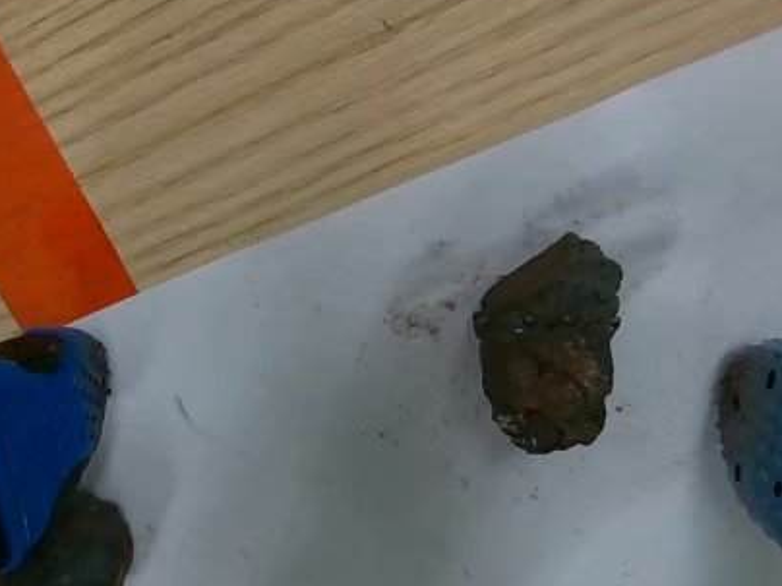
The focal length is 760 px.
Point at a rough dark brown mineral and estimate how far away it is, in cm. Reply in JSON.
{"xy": [546, 322], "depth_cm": 10.1}
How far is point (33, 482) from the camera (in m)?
0.10
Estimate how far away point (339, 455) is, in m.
0.13
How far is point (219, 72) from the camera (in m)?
0.10
